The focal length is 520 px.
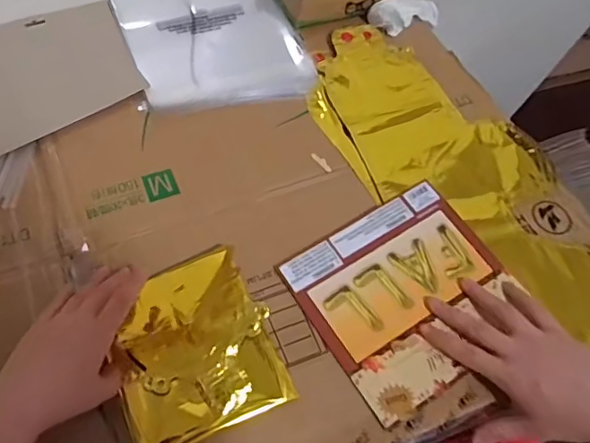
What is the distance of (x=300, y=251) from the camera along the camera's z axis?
531 mm

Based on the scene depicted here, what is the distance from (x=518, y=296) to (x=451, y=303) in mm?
61

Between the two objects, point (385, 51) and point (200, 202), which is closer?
point (200, 202)

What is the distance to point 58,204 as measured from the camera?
50.1cm

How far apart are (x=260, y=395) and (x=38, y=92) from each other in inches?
17.08

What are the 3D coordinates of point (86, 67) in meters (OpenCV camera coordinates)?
(-0.267, -0.197, 0.615)

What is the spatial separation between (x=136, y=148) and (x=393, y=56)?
0.346m

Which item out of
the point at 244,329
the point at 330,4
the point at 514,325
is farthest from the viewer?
the point at 330,4

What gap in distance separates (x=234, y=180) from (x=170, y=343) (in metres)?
0.186

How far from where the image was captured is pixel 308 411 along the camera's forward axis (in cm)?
52.0

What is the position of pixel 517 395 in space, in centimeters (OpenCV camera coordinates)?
(17.5, 13.9, 49.0)

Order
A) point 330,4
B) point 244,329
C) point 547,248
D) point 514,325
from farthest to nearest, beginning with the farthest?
1. point 330,4
2. point 547,248
3. point 514,325
4. point 244,329

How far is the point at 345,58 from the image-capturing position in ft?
2.166

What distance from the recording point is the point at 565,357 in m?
0.503

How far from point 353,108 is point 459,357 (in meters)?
0.288

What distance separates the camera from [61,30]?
623mm

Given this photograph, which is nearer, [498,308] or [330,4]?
[498,308]

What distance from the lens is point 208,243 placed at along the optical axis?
51.4 cm

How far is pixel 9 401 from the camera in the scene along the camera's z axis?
0.357 metres

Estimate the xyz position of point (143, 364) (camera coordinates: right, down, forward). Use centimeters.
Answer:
(-13.3, 12.3, 44.9)

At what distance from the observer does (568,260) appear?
58.7 cm

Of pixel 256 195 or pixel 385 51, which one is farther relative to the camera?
pixel 385 51

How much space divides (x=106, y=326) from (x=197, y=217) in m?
0.152
